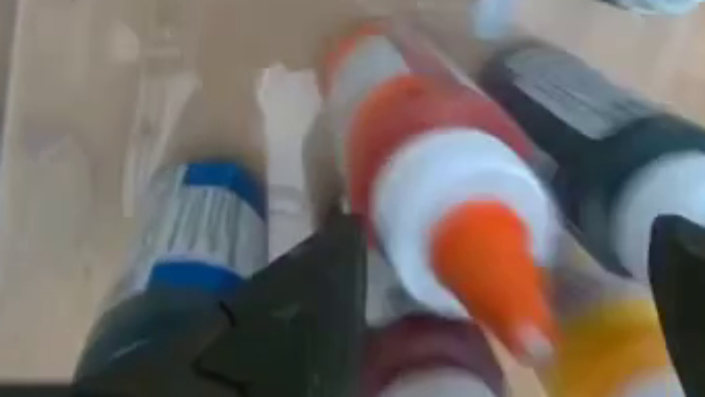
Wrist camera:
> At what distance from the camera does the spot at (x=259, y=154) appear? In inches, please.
Around 7.9 in.
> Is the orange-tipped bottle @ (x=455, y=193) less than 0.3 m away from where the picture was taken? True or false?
True
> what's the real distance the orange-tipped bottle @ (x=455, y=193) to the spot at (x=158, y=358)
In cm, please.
About 5.7 cm apart.
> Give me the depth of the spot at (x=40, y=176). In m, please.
I'd estimate 0.196 m.
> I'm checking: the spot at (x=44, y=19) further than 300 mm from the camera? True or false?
False
